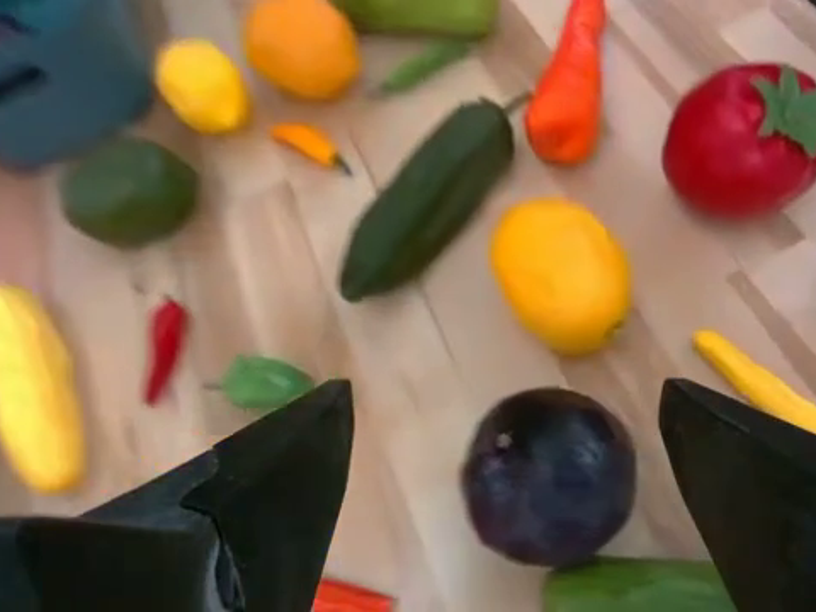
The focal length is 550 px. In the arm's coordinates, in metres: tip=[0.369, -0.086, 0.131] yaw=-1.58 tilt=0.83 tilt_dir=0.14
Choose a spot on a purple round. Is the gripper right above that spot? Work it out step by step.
Purple round: at (548, 476)
Going straight down, the gripper lands at: (524, 475)
Error right in the image: about 0.007 m
Error up in the image: about 0.000 m
Image right, in the arm's axes = (cos(yaw), sin(yaw)) = (cos(-1.58), sin(-1.58)) = (-0.009, -1.000)
Image up, in the arm's axes = (-sin(yaw), cos(yaw)) = (1.000, -0.009)
Move = error right * image right + error up * image up = 0.007 * (-0.009, -1.000) + 0.000 * (1.000, -0.009) = (0.000, -0.007) m
Goal = tip + move = (0.369, -0.086) + (0.000, -0.007) = (0.369, -0.093) m
Length of the move = sqrt(0.000^2 + (-0.007)^2) = 0.007 m
Lined up (within 0.02 m)? 0.007 < 0.02, so yes
